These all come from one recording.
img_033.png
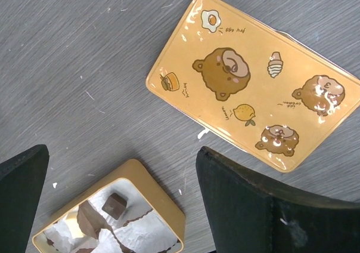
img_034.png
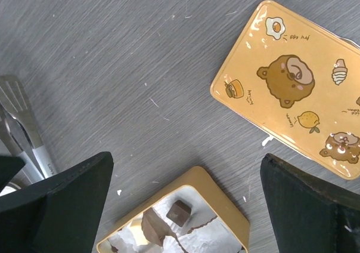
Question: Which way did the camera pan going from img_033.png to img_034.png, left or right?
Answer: left

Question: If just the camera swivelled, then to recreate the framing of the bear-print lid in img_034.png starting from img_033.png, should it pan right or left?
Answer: left

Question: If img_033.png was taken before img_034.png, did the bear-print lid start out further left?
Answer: yes

